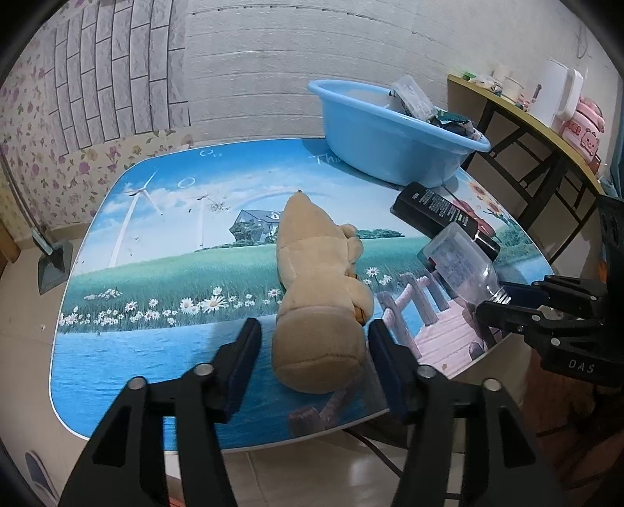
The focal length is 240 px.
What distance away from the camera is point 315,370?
0.092m

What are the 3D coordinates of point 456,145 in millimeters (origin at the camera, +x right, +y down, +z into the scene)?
(143, -116, 191)

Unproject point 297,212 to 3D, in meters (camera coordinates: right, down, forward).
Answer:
(-0.010, -0.029, 0.146)

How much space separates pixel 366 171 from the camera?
0.856 feet

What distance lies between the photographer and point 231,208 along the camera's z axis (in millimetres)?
209

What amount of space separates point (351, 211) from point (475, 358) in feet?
0.555

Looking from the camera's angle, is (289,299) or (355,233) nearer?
(289,299)

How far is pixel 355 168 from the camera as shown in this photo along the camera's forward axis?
0.277 metres

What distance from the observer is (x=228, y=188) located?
229mm

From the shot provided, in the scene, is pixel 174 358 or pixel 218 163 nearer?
pixel 174 358

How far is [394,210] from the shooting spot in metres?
0.234

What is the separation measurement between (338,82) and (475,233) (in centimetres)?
30.1

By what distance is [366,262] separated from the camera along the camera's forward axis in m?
0.184

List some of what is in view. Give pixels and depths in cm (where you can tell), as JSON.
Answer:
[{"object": "dustpan", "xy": [54, 265]}, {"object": "tan plush toy", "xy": [314, 273], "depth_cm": 11.8}, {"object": "picture-printed table", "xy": [156, 273], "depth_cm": 15.4}, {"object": "yellow-topped side table", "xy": [521, 116]}]

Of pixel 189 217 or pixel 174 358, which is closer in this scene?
pixel 174 358

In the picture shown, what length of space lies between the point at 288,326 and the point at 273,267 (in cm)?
7.6

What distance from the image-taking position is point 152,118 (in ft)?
1.800

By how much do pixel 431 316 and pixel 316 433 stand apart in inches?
4.42
